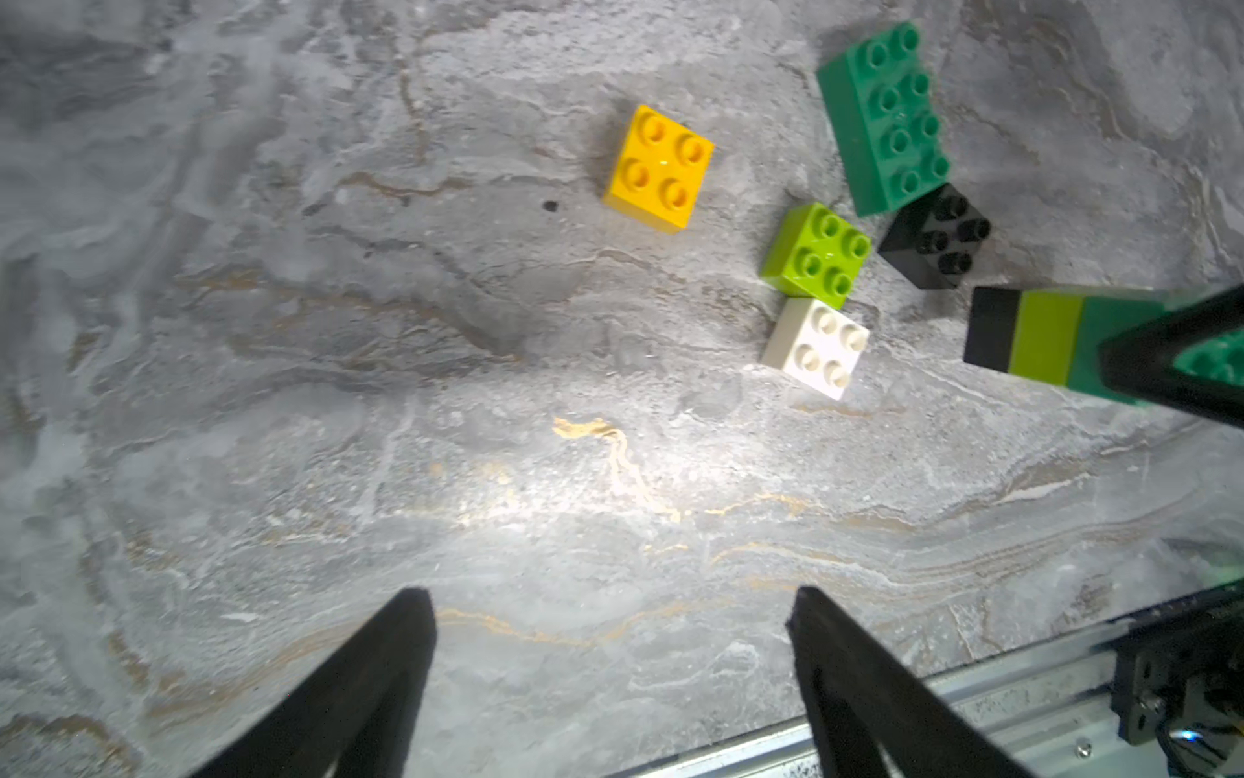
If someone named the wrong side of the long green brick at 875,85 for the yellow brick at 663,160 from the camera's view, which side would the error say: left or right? Right.
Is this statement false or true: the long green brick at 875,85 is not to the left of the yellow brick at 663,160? True.
